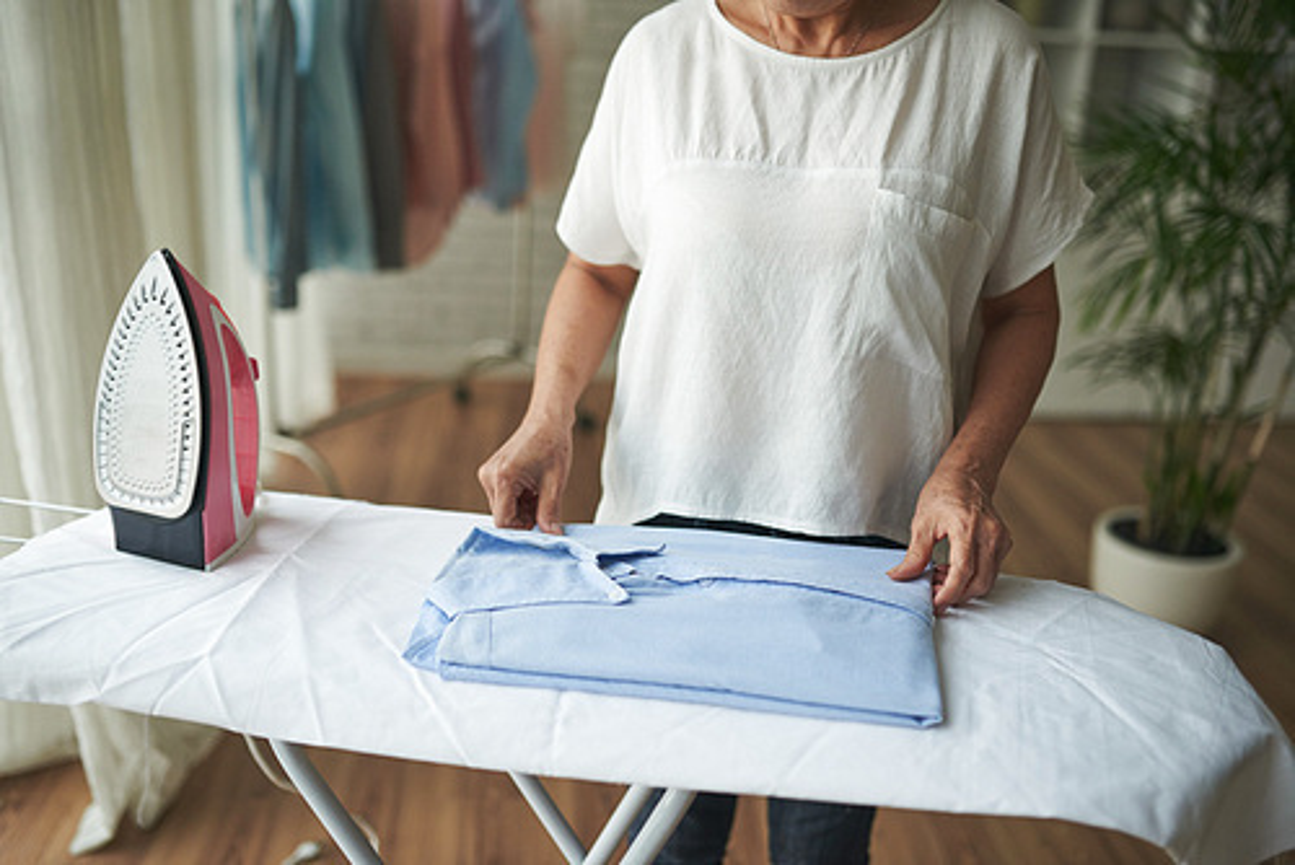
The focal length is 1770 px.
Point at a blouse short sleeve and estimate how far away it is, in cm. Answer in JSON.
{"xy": [1037, 192], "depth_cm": 154.2}
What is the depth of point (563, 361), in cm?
163.6
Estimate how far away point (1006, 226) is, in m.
1.556
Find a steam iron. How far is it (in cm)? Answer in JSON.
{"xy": [177, 423], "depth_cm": 143.5}
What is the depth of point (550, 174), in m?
3.449
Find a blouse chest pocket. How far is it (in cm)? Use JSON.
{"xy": [920, 265], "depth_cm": 151.5}
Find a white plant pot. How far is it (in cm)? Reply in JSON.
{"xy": [1161, 576], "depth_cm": 297.0}
